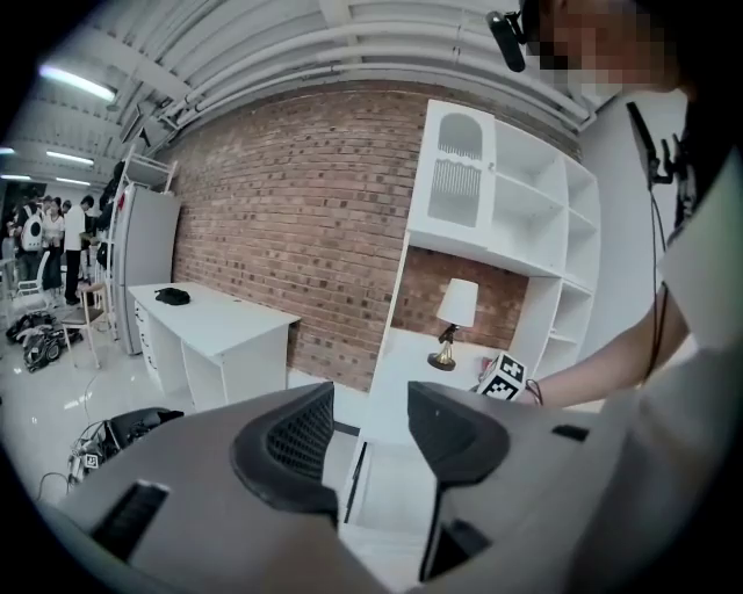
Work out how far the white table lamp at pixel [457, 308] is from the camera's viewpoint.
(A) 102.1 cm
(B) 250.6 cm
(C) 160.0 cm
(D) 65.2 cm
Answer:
(D) 65.2 cm
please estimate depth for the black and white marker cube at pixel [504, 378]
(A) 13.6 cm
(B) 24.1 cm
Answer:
(B) 24.1 cm
